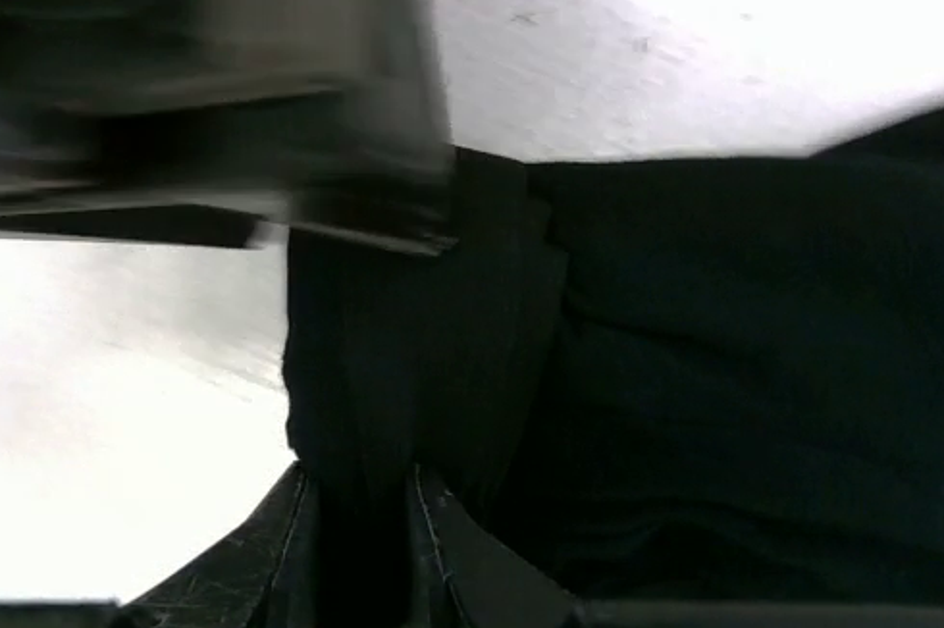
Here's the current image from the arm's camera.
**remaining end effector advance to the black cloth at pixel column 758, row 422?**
0.7 cm

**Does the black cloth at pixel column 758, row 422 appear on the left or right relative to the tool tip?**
right

